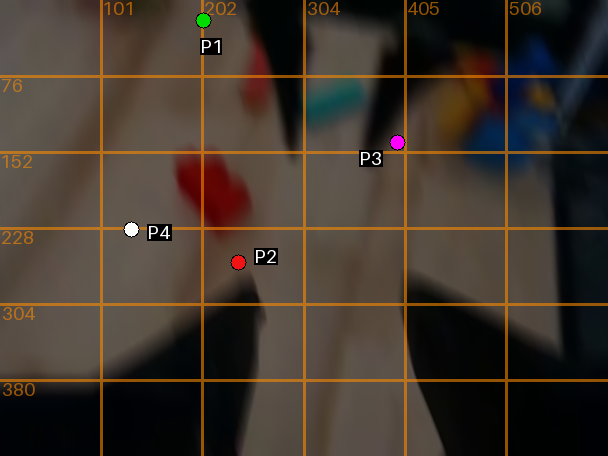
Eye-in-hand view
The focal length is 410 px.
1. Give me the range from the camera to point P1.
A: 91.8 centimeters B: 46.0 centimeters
B
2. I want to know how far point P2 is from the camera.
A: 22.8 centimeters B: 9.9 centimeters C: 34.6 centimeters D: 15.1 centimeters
C
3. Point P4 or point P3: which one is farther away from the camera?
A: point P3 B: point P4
A
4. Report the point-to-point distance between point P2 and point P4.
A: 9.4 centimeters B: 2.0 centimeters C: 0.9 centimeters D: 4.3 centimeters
A
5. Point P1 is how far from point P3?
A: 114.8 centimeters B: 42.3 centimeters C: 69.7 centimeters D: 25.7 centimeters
D
